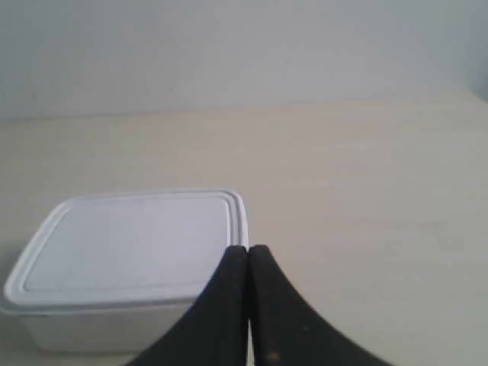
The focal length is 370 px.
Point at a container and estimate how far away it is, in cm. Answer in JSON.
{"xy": [112, 268], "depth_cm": 30.0}
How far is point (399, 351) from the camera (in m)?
0.292
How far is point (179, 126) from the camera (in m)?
0.654
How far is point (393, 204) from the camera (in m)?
0.442
